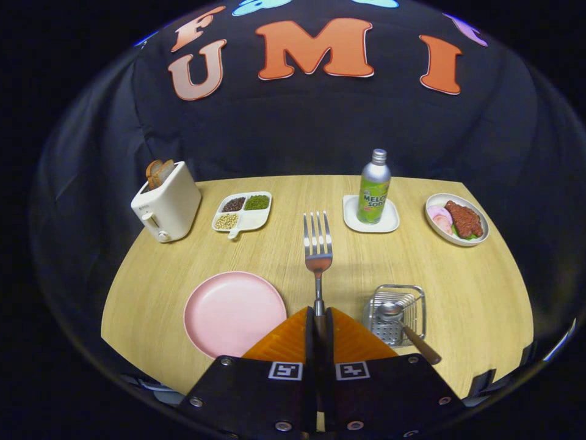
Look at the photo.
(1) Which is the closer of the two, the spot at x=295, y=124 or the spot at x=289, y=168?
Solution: spot at x=295, y=124
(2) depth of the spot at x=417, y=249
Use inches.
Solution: 14
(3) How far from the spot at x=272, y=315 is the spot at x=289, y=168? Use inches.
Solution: 25
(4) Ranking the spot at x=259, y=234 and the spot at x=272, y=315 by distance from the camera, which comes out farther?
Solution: spot at x=259, y=234
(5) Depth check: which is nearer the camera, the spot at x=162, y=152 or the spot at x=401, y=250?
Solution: spot at x=401, y=250
